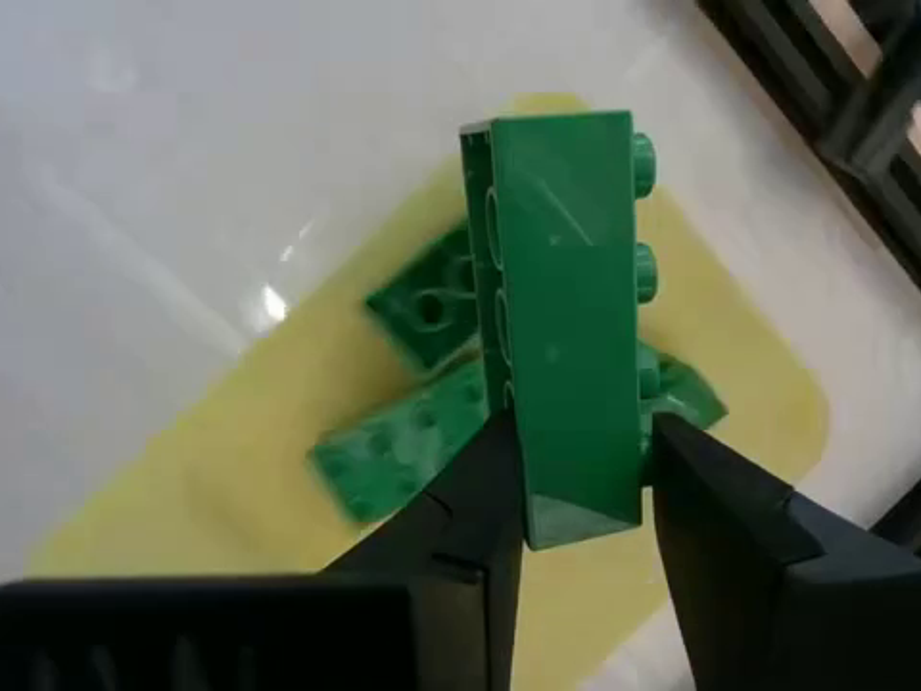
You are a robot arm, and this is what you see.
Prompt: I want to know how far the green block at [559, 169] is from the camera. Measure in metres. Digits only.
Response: 0.085

